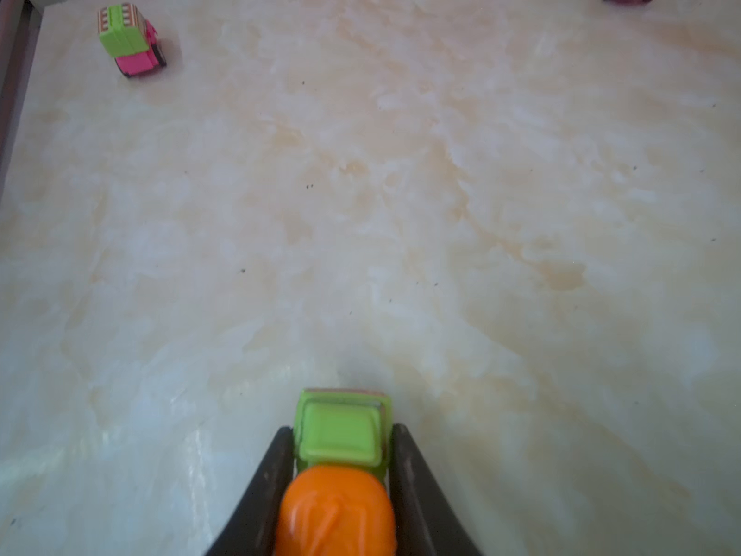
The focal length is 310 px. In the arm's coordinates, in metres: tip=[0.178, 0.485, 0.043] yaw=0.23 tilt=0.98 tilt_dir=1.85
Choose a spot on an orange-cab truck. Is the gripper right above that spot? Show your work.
Orange-cab truck: at (336, 510)
Spot straight below the gripper: (342, 443)
Error right in the image ~ 0.002 m
Error up in the image ~ -0.012 m
Image right, in the arm's axes = (cos(yaw), sin(yaw)) = (cos(0.23), sin(0.23)) = (0.974, 0.228)
Image up, in the arm's axes = (-sin(yaw), cos(yaw)) = (-0.228, 0.974)
Move = error right * image right + error up * image up = 0.002 * (0.974, 0.228) + (-0.012) * (-0.228, 0.974) = (0.005, -0.011) m
New position = tip + move = (0.178, 0.485) + (0.005, -0.011) = (0.183, 0.474) m
Length of the move = sqrt(0.005**2 + (-0.011)**2) = 0.012 m
Lined up (within 0.02 m)? 0.012 < 0.02, so yes
